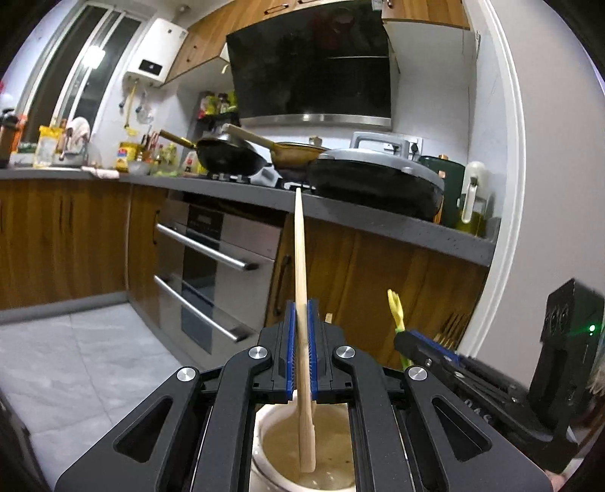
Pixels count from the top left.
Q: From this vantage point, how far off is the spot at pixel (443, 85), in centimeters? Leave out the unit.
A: 72.8
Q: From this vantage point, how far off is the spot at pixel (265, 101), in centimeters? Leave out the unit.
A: 107.1
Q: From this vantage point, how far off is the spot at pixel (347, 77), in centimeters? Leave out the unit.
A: 79.3
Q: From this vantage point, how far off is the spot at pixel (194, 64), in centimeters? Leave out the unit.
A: 100.1
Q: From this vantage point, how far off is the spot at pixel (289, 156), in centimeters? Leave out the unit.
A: 72.0
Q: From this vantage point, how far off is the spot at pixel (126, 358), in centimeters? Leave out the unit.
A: 74.1
